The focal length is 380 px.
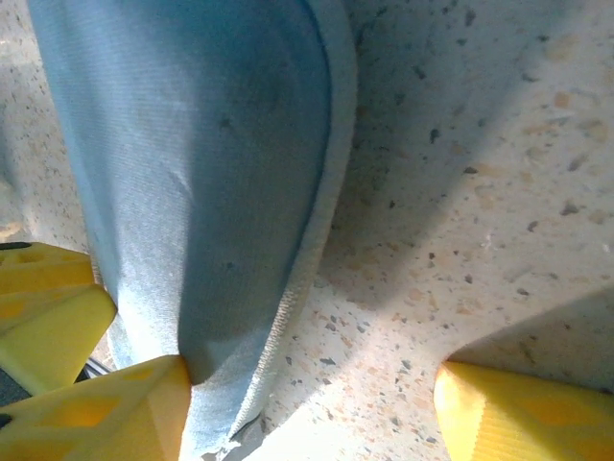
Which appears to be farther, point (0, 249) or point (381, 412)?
point (0, 249)

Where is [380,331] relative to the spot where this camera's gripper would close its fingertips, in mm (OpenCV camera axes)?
(16, -11, 0)

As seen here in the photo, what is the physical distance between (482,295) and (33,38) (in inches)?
6.81

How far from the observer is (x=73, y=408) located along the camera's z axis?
0.226 ft

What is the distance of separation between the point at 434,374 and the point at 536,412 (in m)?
0.03

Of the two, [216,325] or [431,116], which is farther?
[216,325]

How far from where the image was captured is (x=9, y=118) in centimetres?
18.8

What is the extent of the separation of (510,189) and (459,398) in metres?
0.04

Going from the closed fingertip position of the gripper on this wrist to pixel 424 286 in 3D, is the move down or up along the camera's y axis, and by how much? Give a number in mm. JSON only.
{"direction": "up", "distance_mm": 24}

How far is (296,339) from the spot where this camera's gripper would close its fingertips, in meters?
0.02

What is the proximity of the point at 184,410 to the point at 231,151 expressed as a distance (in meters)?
0.06

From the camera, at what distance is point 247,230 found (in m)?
0.07

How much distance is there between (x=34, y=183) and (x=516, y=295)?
24.0cm

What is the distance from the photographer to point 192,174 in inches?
2.82

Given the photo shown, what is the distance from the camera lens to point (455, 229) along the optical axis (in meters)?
0.07

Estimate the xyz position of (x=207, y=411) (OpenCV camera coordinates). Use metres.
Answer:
(-0.029, 0.052, 0.109)

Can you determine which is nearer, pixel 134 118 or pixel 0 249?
pixel 134 118

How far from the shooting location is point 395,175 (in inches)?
2.87

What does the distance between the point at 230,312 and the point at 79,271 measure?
97 millimetres

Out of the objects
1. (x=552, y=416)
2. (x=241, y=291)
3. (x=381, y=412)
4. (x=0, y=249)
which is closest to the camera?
(x=552, y=416)

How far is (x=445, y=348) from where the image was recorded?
3.26 inches

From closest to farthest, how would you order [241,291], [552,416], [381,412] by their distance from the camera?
[552,416] < [241,291] < [381,412]

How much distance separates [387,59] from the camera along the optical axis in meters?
0.07

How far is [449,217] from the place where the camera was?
2.75 inches

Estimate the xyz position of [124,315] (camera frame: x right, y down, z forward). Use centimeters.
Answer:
(-6.3, 2.8, 12.9)

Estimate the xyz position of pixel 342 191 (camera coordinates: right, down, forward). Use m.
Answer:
(0.007, -0.009, 0.082)

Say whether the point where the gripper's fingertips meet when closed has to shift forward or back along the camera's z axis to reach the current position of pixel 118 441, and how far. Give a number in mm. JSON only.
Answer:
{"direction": "back", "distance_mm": 35}
